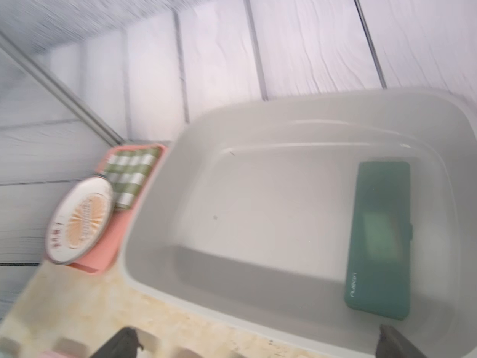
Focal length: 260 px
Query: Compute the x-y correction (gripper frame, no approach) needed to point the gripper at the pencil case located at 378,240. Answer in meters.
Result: right 0.145 m and down 0.112 m
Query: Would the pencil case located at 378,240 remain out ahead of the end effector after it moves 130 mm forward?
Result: yes
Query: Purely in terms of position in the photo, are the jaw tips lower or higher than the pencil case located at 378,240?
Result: lower
